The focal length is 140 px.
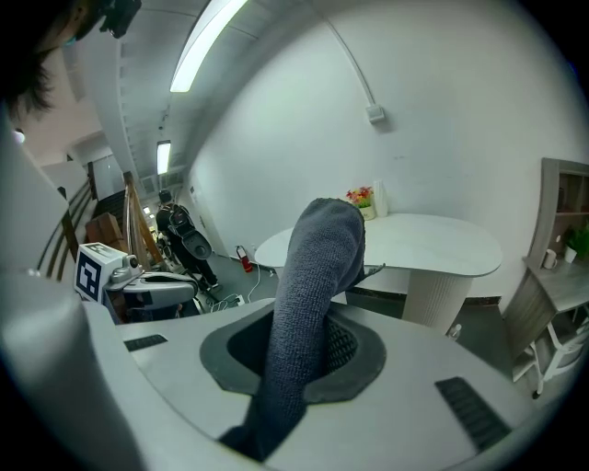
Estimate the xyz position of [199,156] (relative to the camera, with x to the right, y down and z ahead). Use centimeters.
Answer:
(-175.1, -136.1, 203.3)

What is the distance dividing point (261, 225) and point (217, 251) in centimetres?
260.7

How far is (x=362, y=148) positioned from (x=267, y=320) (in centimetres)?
93.1

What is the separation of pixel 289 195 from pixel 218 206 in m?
1.686

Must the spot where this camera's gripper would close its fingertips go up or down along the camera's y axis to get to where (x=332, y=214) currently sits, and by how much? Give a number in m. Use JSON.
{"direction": "up", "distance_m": 0.066}

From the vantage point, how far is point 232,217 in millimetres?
2074

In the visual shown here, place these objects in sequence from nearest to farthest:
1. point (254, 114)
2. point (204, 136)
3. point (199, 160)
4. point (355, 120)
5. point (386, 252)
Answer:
1. point (386, 252)
2. point (355, 120)
3. point (254, 114)
4. point (204, 136)
5. point (199, 160)

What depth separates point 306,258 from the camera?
0.273 ft

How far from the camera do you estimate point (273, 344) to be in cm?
7.2

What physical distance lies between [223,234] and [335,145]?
2.620m

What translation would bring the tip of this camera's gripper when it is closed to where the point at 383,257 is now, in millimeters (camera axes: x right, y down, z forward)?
(308, 34, 328)

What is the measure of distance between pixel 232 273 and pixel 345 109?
272.4cm

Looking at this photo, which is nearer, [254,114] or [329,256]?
[329,256]

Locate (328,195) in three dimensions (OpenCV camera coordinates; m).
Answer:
(0.230, -0.267, 0.979)

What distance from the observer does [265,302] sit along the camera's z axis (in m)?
0.093

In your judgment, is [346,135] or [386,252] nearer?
[386,252]

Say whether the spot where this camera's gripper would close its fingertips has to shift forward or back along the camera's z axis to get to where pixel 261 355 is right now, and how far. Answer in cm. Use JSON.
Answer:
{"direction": "back", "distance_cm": 3.6}

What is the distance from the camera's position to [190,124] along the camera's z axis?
1.578 metres

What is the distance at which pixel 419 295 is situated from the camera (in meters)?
0.505

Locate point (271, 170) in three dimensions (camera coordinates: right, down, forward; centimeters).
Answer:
(-22.2, -56.1, 119.6)

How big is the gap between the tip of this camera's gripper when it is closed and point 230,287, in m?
2.291

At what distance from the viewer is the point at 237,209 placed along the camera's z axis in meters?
1.857

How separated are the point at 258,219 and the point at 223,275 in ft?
5.064

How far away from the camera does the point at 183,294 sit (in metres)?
0.150

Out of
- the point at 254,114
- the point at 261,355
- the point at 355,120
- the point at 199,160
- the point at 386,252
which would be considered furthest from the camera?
the point at 199,160

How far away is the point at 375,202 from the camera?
2.413 ft
